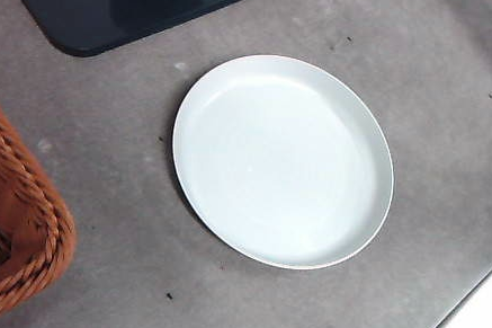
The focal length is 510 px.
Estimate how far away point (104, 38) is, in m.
0.399
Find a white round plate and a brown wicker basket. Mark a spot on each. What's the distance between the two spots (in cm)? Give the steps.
White round plate: at (283, 161), depth ≈ 42.6 cm
Brown wicker basket: at (8, 239), depth ≈ 32.4 cm
Difference across the image ≈ 18.0 cm
Depth difference = 42.6 - 32.4 = 10.2 cm
Distance = √(difference across the image² + depth difference²) = √(18.0² + 10.2²) = 20.7 cm
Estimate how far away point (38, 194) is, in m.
0.288
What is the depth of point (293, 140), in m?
0.436
